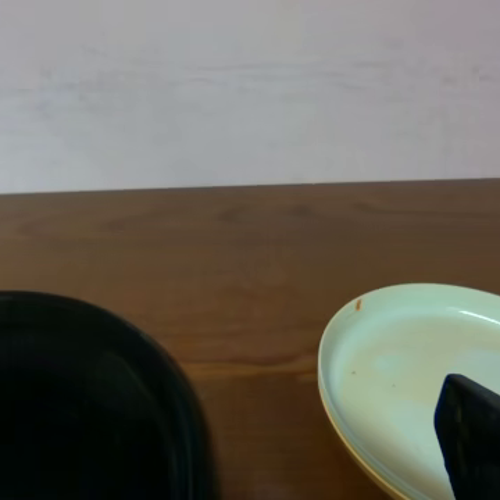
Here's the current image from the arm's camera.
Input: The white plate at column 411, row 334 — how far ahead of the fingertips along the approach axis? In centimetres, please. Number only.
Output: 20.6
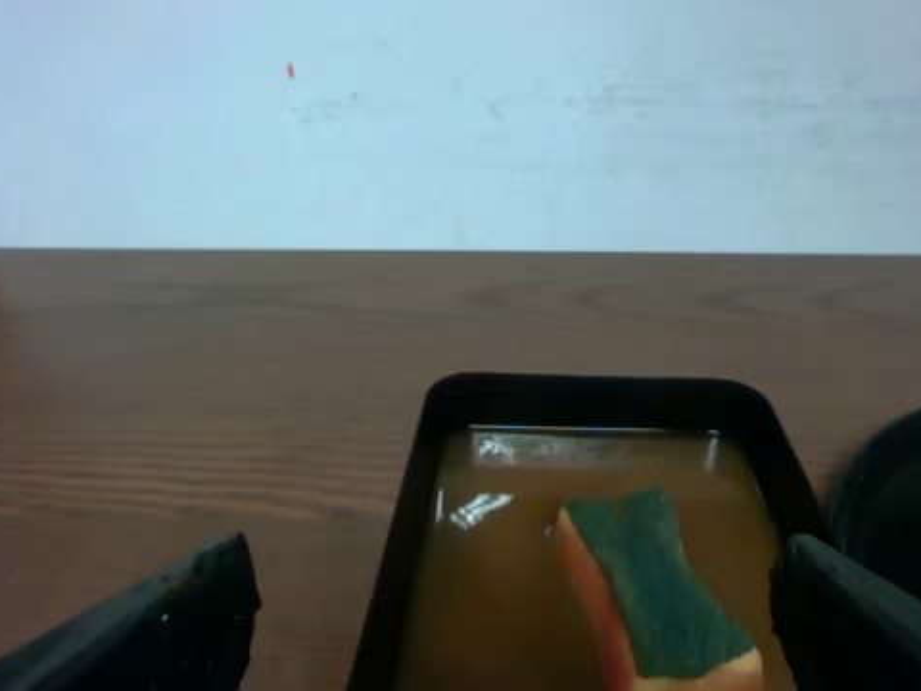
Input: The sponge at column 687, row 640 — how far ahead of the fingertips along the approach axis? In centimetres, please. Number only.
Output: 8.5
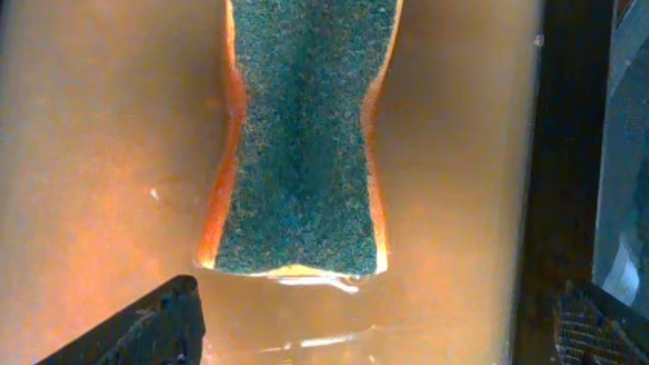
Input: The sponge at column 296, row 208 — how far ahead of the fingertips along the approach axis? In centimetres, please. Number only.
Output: 4.2
